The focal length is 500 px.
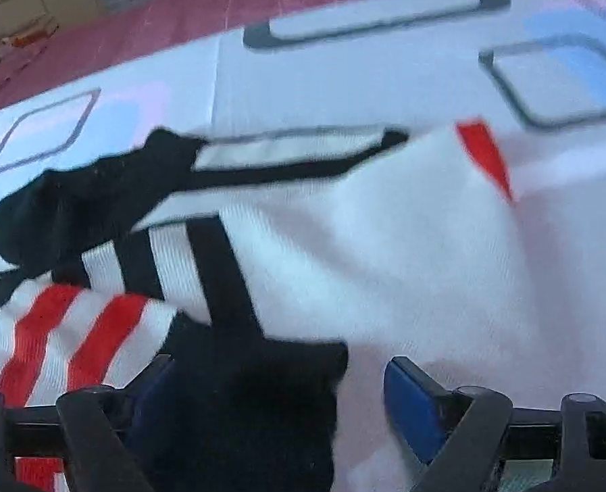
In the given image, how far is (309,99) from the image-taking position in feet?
1.087

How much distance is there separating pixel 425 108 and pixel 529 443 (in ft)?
0.811

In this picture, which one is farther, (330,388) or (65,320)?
(65,320)

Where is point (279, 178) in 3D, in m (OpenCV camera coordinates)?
(-0.013, -0.036, 0.267)

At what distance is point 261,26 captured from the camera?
0.461 m

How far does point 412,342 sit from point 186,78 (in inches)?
12.53

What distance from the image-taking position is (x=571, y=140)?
9.82 inches

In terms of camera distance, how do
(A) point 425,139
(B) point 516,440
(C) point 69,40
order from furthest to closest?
(C) point 69,40 → (A) point 425,139 → (B) point 516,440

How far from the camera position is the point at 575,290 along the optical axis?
7.14 inches

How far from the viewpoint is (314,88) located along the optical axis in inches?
13.41

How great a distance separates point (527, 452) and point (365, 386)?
0.086 m

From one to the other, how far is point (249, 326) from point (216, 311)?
1.7 centimetres

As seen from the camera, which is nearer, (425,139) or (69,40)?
(425,139)

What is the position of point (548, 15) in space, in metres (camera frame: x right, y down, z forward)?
(0.215, -0.200, 0.369)

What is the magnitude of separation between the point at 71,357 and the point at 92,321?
0.020 metres

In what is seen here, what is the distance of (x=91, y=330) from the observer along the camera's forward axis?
0.202 metres

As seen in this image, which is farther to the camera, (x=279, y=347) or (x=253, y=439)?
(x=279, y=347)

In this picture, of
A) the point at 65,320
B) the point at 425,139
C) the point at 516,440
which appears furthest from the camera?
the point at 425,139

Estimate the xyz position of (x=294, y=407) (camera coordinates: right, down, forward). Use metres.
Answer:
(-0.003, 0.054, 0.164)

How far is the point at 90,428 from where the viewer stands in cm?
7.7

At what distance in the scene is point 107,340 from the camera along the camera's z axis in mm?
198

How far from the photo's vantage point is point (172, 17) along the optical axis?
1.316 meters

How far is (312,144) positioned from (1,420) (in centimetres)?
23.5
